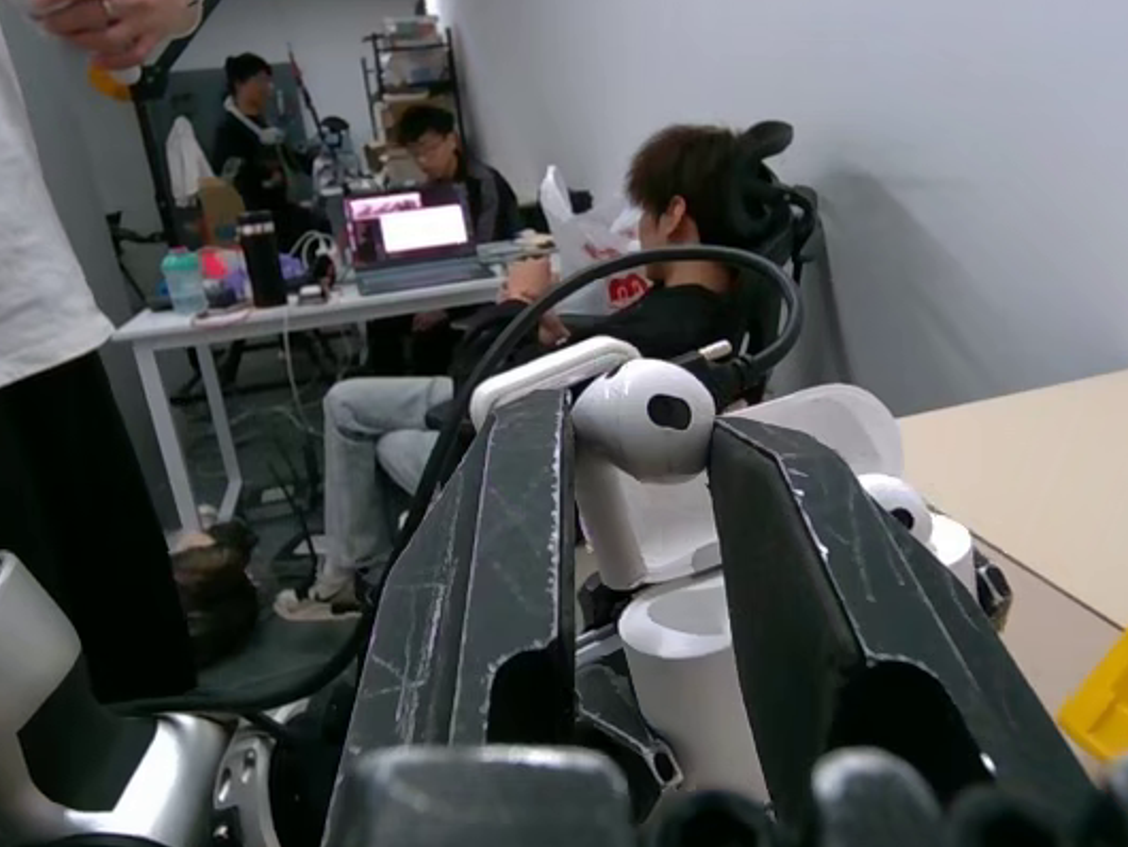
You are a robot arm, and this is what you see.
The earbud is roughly 1.6 cm across.
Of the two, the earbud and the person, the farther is the person.
